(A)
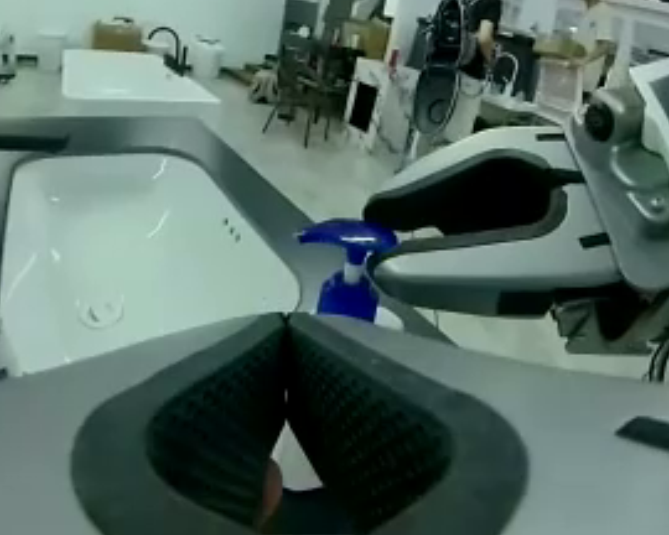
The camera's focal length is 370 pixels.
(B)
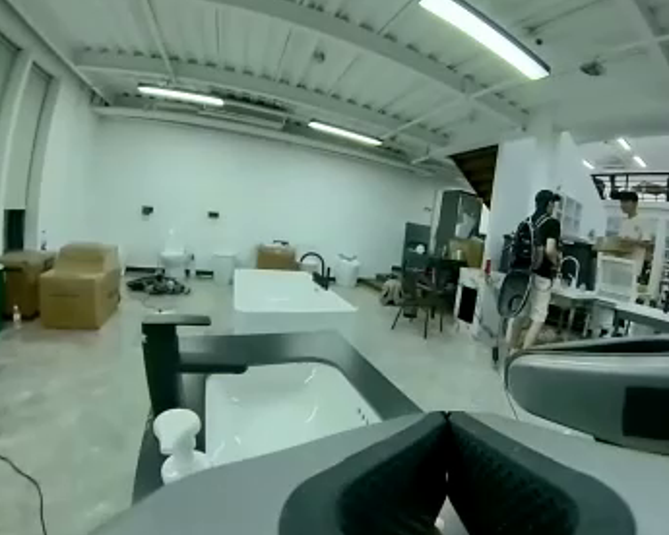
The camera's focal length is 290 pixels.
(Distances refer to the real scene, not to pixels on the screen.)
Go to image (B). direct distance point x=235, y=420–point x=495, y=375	256.2 cm.
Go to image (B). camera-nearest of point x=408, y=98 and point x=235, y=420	Point x=235, y=420.
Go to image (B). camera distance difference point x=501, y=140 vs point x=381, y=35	101.8 cm.
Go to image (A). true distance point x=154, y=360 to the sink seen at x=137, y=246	53.6 cm.
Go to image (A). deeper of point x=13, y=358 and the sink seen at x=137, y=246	The sink seen at x=137, y=246.
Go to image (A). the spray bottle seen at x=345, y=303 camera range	19.3 cm.
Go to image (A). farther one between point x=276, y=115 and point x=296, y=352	Point x=276, y=115.
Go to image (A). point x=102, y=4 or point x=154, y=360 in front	Point x=154, y=360.
